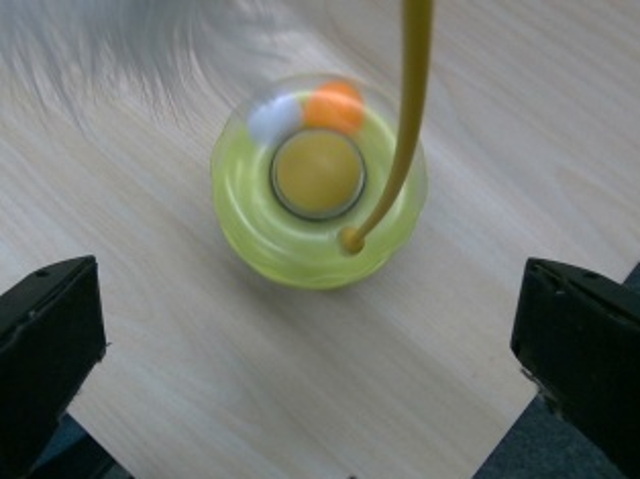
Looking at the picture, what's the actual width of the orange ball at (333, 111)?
around 2.3 centimetres
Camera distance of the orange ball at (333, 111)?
around 17.4 centimetres
